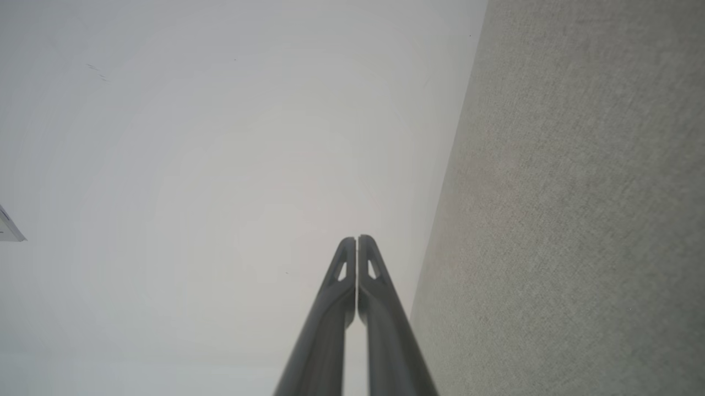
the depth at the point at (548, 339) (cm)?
17.6 cm

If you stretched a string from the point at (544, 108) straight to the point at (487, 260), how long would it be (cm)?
13.9 cm

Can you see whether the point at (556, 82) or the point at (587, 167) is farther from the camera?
the point at (556, 82)

